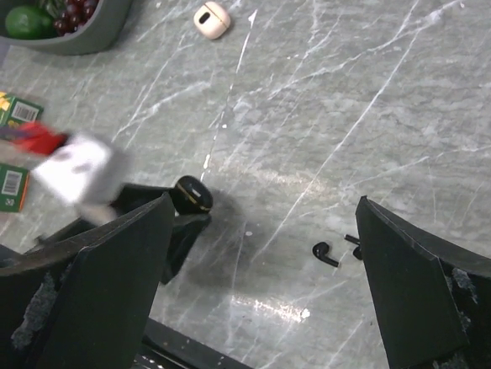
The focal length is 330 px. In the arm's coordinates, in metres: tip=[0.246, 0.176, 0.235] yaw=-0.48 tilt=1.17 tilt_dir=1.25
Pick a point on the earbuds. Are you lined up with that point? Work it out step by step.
Earbuds: pixel (325, 254)
Spot straight below the gripper: (343, 235)
Error right in the picture: about -0.020 m
Error up in the picture: about -0.018 m
Picture right, in the arm's axes = (cos(yaw), sin(yaw)) = (cos(-0.48), sin(-0.48)) = (0.887, -0.462)
Picture up, in the arm's axes = (-sin(yaw), cos(yaw)) = (0.462, 0.887)
Move = error right * picture right + error up * picture up = -0.020 * (0.887, -0.462) + (-0.018) * (0.462, 0.887) = (-0.026, -0.007) m
New position = tip + move = (0.246, 0.176) + (-0.026, -0.007) = (0.220, 0.169) m
Distance to move = sqrt((-0.026)^2 + (-0.007)^2) = 0.027 m
Lined up (within 0.02 m)? 0.027 >= 0.02, so no
